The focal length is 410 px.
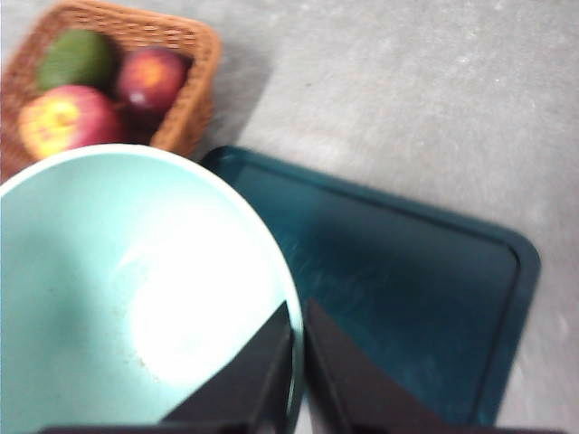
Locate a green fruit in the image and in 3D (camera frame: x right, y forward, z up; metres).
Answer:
(77,56), at (-0.179, 0.335, 0.130)

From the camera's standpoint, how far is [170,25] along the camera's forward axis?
329 mm

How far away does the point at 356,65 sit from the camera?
0.360 meters

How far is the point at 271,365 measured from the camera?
84 mm

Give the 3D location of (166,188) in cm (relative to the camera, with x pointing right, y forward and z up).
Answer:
(-4.4, 13.7, 0.9)

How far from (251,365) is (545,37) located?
0.367m

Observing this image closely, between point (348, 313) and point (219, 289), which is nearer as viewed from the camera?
point (219, 289)

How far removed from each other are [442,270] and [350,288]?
0.065 m

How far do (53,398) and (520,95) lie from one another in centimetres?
34.9

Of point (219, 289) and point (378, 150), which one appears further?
point (378, 150)

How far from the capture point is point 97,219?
14.4 centimetres

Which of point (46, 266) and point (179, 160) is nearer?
point (179, 160)

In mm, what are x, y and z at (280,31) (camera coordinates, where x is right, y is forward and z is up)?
(-15, 391, 176)

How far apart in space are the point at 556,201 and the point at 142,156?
0.921ft

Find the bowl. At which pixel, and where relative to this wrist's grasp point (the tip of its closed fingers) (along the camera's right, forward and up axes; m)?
[137, 270], offset (-0.062, 0.034, 0.008)

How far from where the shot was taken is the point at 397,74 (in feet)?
1.140

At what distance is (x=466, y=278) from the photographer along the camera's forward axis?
27.7cm

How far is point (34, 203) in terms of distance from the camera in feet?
0.415

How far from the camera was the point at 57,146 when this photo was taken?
0.304 meters
